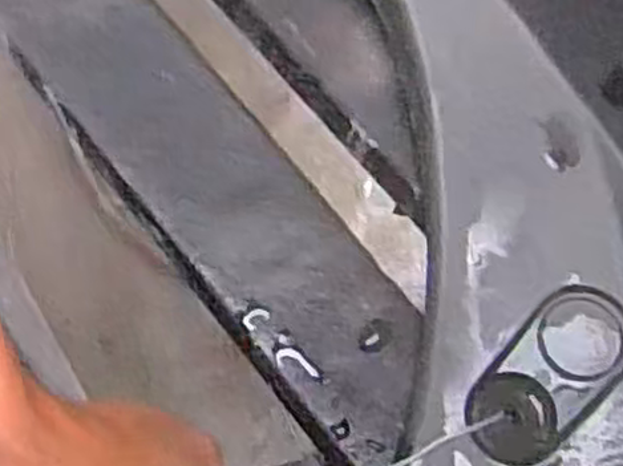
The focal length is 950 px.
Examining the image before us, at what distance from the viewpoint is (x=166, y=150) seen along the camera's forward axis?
12.57 inches

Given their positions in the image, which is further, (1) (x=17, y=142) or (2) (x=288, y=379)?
(1) (x=17, y=142)

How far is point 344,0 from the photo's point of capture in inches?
13.41

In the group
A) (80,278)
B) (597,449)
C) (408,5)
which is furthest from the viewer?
(80,278)

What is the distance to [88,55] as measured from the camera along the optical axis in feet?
1.087

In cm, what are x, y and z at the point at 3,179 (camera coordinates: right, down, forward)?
(-42.3, -7.4, 127.4)

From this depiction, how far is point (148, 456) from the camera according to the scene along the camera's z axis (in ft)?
1.010

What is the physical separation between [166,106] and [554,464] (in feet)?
0.560

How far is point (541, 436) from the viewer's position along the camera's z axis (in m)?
0.289

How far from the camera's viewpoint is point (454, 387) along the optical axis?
0.293 m

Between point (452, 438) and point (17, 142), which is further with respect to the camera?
point (17, 142)

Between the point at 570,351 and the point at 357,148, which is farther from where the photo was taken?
the point at 357,148

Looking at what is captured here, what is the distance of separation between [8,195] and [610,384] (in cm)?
109.8

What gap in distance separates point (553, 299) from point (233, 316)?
0.330 ft

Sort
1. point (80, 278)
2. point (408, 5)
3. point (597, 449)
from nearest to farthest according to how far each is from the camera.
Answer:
point (597, 449) → point (408, 5) → point (80, 278)

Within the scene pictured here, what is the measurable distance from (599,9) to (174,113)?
0.456 ft

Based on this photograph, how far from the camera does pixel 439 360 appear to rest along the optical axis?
296 millimetres

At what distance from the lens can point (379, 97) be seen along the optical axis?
0.329 m

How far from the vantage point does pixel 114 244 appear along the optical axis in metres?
1.224

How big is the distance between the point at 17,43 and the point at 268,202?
0.109m

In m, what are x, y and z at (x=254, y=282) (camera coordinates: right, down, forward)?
(-0.019, 0.016, 0.306)

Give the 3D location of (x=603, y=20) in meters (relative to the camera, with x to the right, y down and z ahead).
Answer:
(0.088, -0.064, 0.297)

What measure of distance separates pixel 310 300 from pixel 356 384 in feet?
0.100
